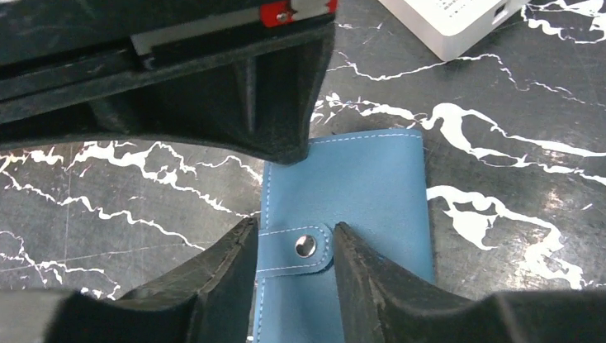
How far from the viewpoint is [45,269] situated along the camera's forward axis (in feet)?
0.753

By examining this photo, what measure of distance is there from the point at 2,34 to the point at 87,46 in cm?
1.5

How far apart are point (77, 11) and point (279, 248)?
0.118 metres

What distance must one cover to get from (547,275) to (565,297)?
5.32 inches

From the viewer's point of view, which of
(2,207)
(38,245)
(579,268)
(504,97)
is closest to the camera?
(579,268)

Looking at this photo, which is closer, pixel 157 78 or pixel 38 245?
pixel 157 78

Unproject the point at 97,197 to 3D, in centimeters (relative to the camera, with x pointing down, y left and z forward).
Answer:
(1.7, 13.5, 23.0)

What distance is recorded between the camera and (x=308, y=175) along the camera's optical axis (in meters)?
0.162

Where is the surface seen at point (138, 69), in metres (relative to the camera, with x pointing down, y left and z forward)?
(-0.023, 0.037, 0.081)

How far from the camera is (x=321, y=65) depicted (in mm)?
107

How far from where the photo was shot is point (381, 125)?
180 millimetres

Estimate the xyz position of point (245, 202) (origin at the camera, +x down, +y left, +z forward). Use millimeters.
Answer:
(17, 31, 194)

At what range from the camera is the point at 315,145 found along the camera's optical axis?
16.4cm

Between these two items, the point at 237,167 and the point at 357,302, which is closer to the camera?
the point at 357,302

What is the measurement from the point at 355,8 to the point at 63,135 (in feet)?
0.544

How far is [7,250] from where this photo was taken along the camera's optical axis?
0.807 ft

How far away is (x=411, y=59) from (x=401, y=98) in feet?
0.071

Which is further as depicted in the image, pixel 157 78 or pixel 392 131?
pixel 392 131

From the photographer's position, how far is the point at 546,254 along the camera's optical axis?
14.4cm

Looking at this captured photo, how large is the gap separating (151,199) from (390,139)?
0.482 feet

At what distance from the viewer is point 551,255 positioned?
14.3 centimetres

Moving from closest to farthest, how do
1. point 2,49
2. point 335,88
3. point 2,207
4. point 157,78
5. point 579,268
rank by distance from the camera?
1. point 2,49
2. point 157,78
3. point 579,268
4. point 335,88
5. point 2,207

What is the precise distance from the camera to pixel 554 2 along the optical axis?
0.552 ft
